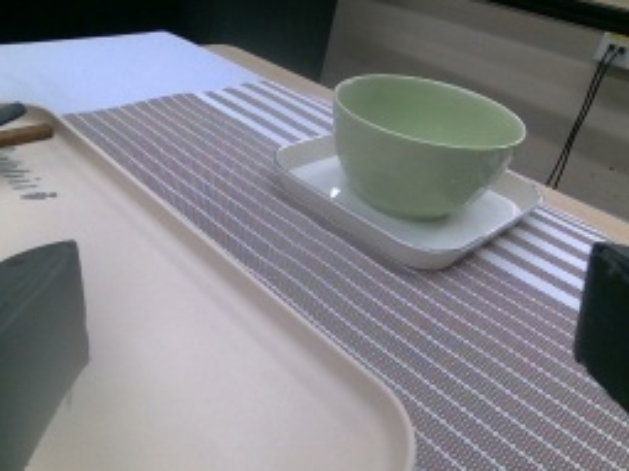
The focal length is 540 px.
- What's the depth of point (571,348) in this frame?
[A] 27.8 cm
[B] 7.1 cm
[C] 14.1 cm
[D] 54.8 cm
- A
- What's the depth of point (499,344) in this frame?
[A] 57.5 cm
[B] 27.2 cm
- B
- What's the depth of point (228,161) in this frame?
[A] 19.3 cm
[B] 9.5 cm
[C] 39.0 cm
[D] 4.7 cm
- C
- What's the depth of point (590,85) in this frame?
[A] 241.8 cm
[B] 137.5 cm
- B
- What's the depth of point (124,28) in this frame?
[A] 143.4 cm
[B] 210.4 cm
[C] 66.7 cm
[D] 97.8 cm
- D
